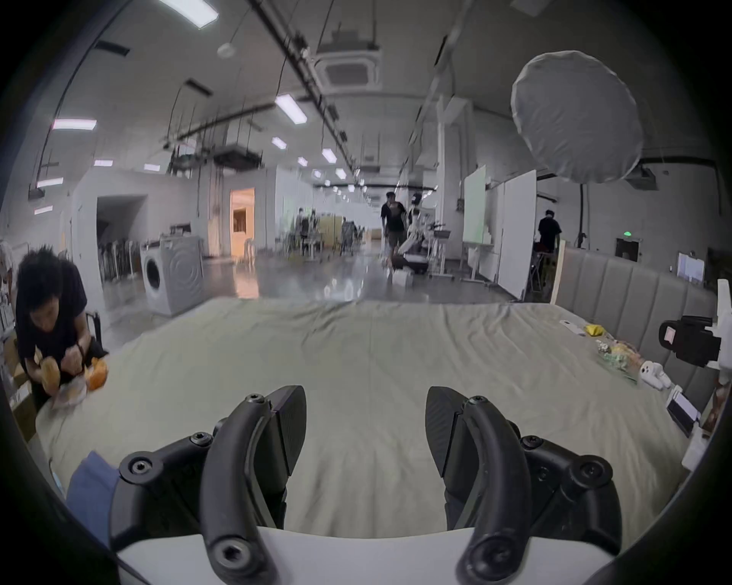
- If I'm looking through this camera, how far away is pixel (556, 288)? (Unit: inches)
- 38.4 inches.
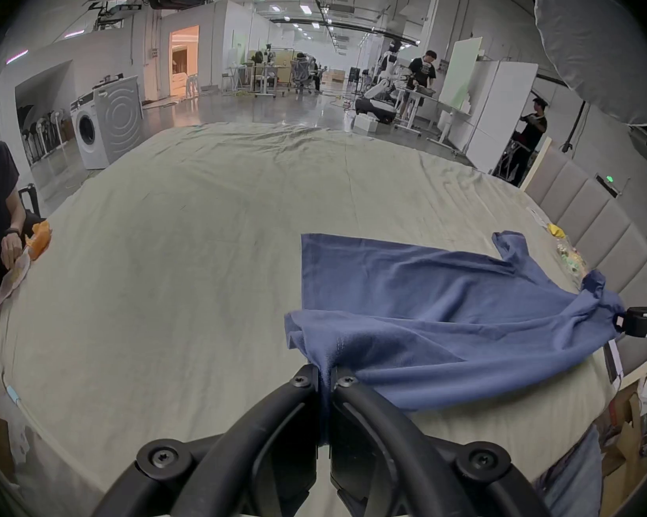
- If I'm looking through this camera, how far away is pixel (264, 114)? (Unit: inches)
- 118.0 inches.
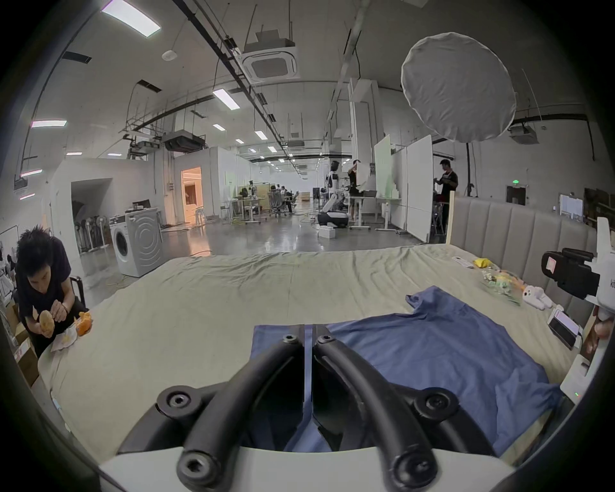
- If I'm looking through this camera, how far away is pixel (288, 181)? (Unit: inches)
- 278.8 inches.
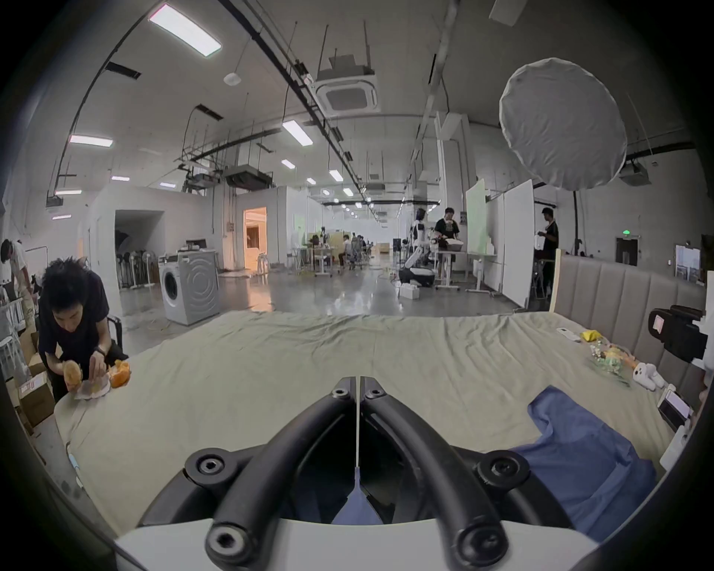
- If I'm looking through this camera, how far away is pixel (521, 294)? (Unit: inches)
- 94.8 inches.
